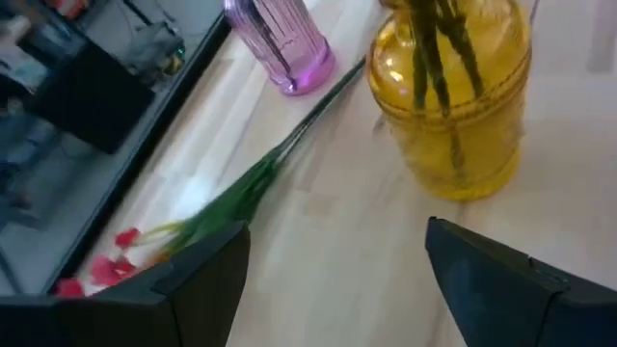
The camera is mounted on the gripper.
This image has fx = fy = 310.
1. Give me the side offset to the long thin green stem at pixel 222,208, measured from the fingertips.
8.2 cm to the left
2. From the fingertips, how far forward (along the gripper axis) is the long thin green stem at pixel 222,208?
approximately 12.9 cm
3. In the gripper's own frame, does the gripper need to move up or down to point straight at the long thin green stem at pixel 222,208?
down
